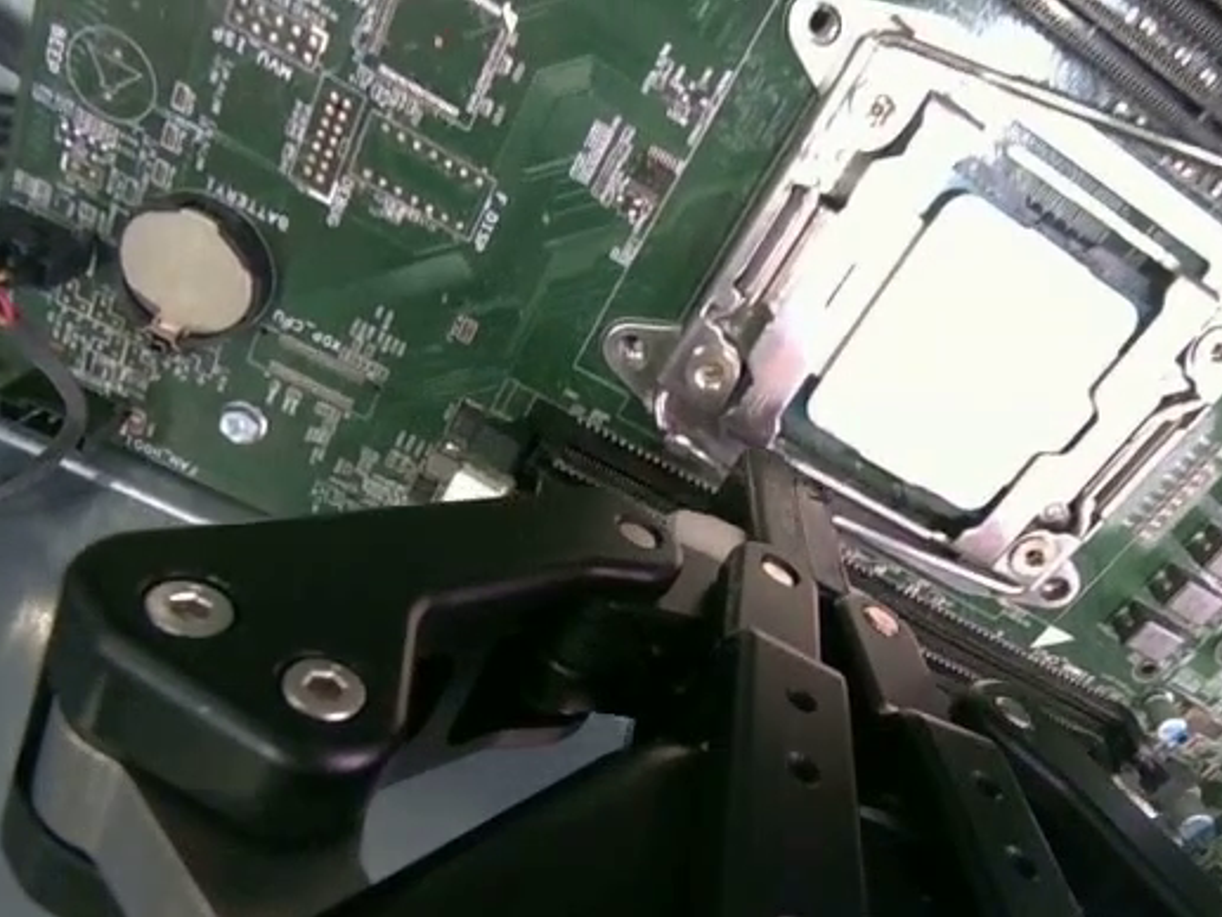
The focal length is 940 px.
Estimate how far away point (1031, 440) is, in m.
0.161
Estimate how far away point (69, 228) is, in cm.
14.7
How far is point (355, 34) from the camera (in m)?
0.133
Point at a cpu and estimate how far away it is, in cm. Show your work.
Pixel: (975, 350)
Opposite edges: (896, 474), (1063, 248)
Apparent size = √((1063 − 896)² + (474 − 248)²) = 281 px
Real size ≈ 4.4 cm
Depth = focal length × real size / apparent size = 940 × 4.4 / 281 = 14.7 cm
